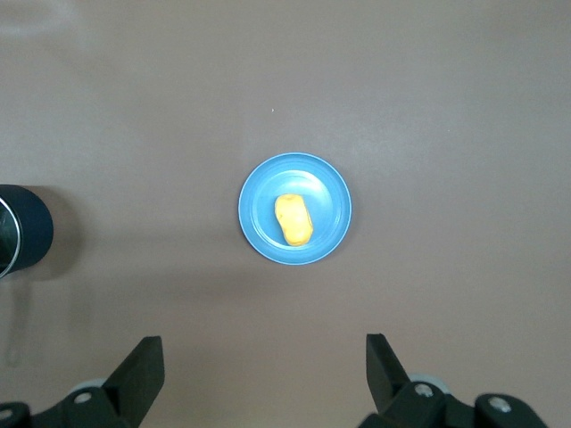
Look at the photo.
1. Say whether point <373, 226> is located less than 0.95 m from the camera that shot this.
[A] No
[B] Yes
B
2. Compute the depth of point <111, 208> in camera coordinates.
[A] 1.372 m
[B] 2.972 m
[C] 0.633 m
[D] 0.292 m
C
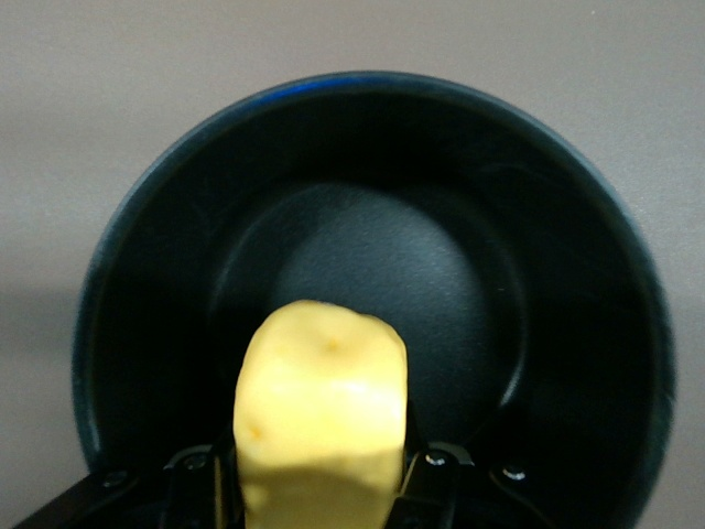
3. Say whether point <255, 209> is located less than 0.5 m from the camera that shot this.
[A] No
[B] Yes
B
4. Compute the depth of point <446, 234> in camera coordinates.
[A] 0.363 m
[B] 0.200 m
B
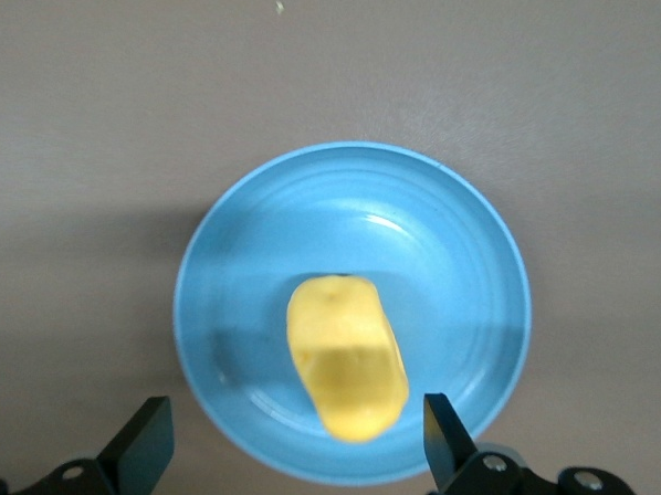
5. Say whether point <223, 183> is located less than 0.2 m from the camera that shot this.
[A] No
[B] Yes
A
6. Compute the depth of point <121, 240> in camera coordinates.
[A] 2.660 m
[B] 1.222 m
[C] 0.258 m
[D] 0.561 m
C
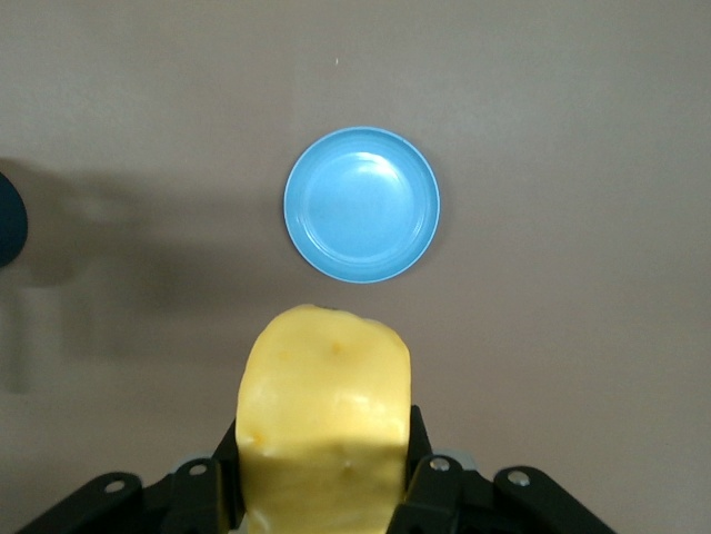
7. Say whether point <147, 61> is located less than 0.85 m from the camera that shot this.
[A] No
[B] Yes
B
8. Compute the depth of point <220, 179> in camera coordinates.
[A] 1.261 m
[B] 1.889 m
[C] 0.842 m
[D] 0.562 m
D
